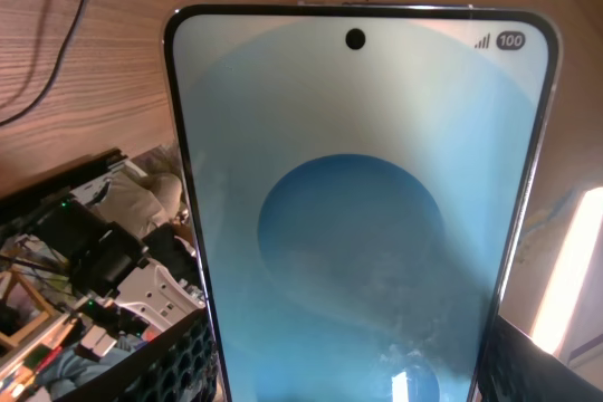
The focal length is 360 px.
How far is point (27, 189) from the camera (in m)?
0.43
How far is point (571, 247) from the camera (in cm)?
206.2
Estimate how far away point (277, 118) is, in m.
0.07
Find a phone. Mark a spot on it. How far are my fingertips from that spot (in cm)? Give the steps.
Where the fingertips would meet: pixel (347, 330), depth ≈ 9.5 cm
Phone: pixel (359, 111), depth ≈ 7.0 cm
Ahead = object depth − fingertip depth = 7.0 − 9.5 = -2.5 cm
Right of the fingertips ≈ 0.2 cm
Down from the fingertips ≈ -5.1 cm
Distance = √(ahead² + right² + down²) = √((-2.5)² + 0.2² + (-5.1)²) = 5.7 cm
